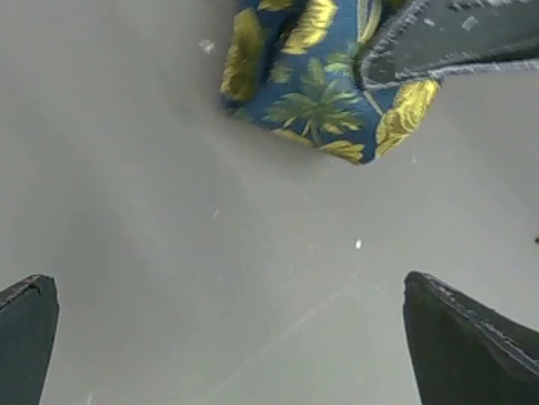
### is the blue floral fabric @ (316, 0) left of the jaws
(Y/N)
N

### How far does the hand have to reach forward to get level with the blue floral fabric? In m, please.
About 0.091 m

